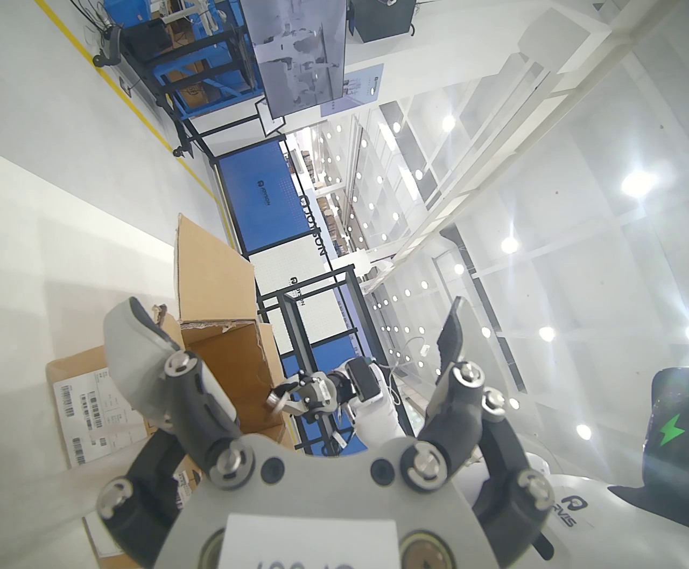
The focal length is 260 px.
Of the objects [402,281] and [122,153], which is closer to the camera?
[122,153]

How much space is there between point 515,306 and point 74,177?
5790 millimetres

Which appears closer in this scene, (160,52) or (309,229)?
(160,52)

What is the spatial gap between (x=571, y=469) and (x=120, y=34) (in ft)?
25.616

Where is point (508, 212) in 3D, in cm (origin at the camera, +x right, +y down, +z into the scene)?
(313.0, -135.0, 438.5)

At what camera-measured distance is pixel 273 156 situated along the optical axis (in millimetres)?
3679

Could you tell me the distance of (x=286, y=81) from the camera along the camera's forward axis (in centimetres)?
233.2

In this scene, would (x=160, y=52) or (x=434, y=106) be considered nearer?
(x=160, y=52)

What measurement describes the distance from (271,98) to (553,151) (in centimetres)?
438.5

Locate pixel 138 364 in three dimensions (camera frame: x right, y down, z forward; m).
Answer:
(-0.058, 0.023, 0.076)

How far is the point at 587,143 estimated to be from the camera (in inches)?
140.59

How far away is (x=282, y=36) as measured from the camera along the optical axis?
1970mm

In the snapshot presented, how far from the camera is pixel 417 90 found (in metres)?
3.657

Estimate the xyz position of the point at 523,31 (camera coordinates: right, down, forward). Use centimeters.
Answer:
(270.0, -357.8, 318.2)

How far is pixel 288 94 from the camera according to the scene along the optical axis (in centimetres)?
246.0

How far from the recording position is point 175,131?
2.666 metres

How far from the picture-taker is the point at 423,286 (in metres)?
6.046

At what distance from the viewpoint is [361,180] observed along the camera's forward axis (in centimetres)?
563.6

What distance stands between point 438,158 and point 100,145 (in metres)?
4.887

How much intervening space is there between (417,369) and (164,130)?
6264 mm

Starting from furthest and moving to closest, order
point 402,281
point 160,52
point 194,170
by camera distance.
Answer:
point 402,281, point 194,170, point 160,52

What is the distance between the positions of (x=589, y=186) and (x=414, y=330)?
4108 mm

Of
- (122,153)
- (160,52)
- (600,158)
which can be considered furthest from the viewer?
(600,158)
